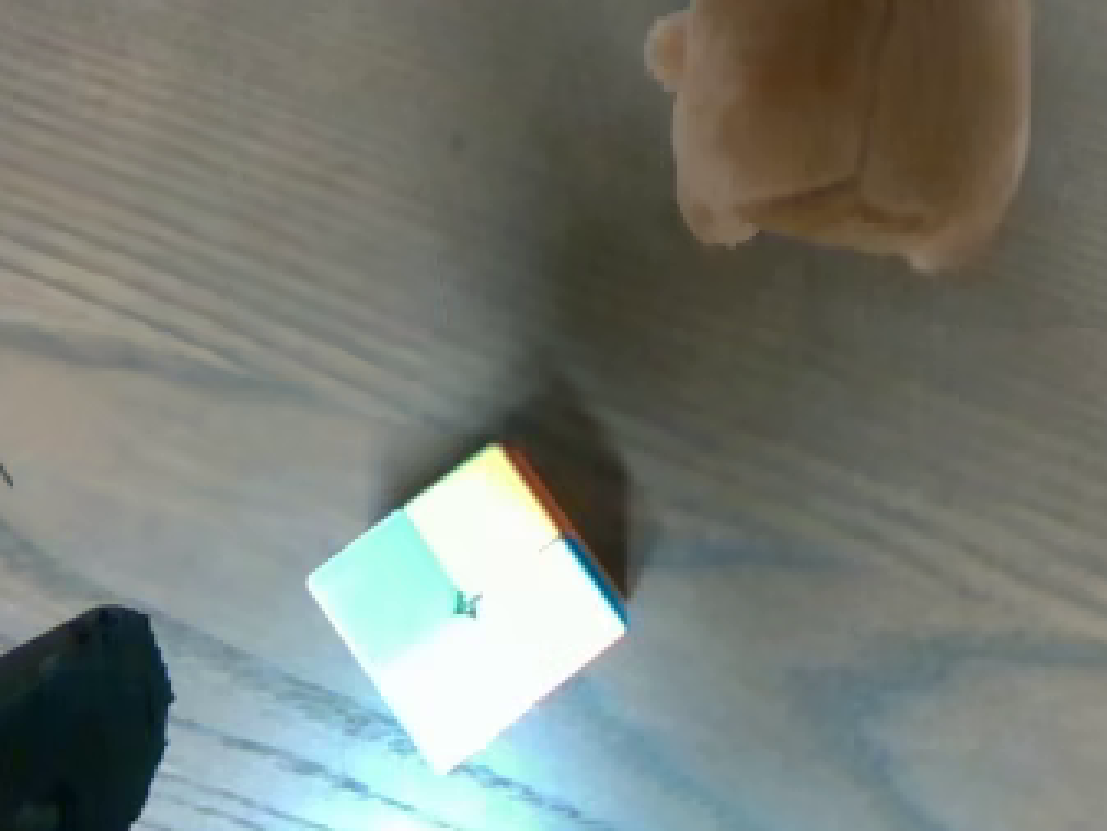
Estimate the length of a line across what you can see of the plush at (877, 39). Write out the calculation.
Actual span ≈ 9.7 cm
Edges: (648, 39), (1026, 39)
Span in the image = 1026 - 648 = 378 px
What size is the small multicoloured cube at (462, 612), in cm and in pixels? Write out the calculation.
Actual span ≈ 5.0 cm
Edges: (372, 677), (572, 534)
Span in the image = sqrt((572 - 372)^2 + (677 - 534)^2) = 246 px
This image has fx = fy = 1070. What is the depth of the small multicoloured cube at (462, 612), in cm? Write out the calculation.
Depth = focal length * actual span / span in the image = 1070 * 5.0 / 246 = 21.7 cm
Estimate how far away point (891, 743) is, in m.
0.270
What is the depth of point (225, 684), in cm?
26.8
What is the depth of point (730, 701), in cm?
27.1
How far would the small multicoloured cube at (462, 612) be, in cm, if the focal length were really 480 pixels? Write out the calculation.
Depth = focal length * actual span / span in the image = 480 * 5.0 / 246 = 9.8 cm
